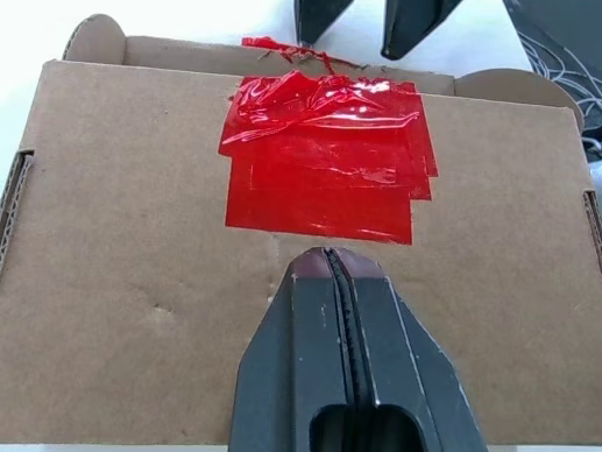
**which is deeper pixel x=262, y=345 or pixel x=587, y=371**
Probably pixel x=587, y=371.

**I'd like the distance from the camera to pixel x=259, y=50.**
Somewhere near 0.17m.

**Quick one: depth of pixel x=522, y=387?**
Pixel x=522, y=387 sits about 0.10m away.

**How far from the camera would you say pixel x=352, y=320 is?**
0.07m, roughly.

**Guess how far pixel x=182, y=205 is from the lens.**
0.11m.

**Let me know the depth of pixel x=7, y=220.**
The depth is 0.10m.

